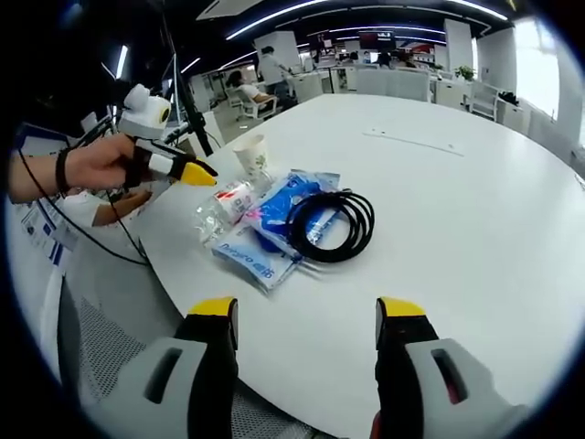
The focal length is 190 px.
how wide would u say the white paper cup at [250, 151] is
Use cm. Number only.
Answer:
5.6
